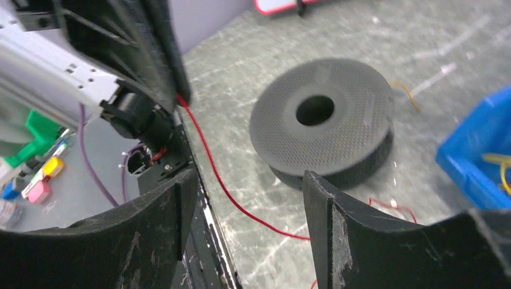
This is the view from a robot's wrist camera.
If I'm looking through this camera, how far away is the dark grey perforated spool at (x=331, y=83)?
[A] 162.6 centimeters
[B] 61.2 centimeters
[C] 37.6 centimeters
[D] 99.8 centimeters
[C] 37.6 centimeters
What's the forward offset of the blue bin at (x=481, y=135) from the fingertips along the tool axis?
[A] 9.4 centimeters
[B] 4.8 centimeters
[A] 9.4 centimeters
How far sideways must you move the gripper to be aligned with the blue bin at (x=481, y=135)?
[A] right: 23.0 centimeters
[B] left: 23.0 centimeters
[A] right: 23.0 centimeters
